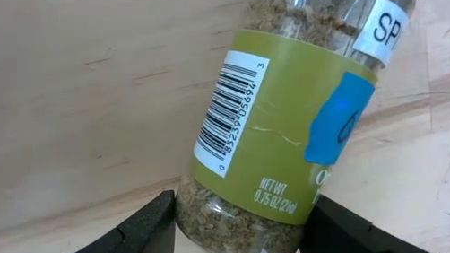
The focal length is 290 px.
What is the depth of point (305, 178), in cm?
7.5
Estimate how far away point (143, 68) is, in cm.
10.7
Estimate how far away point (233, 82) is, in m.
0.077
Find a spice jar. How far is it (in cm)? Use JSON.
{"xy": [317, 37], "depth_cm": 6.7}
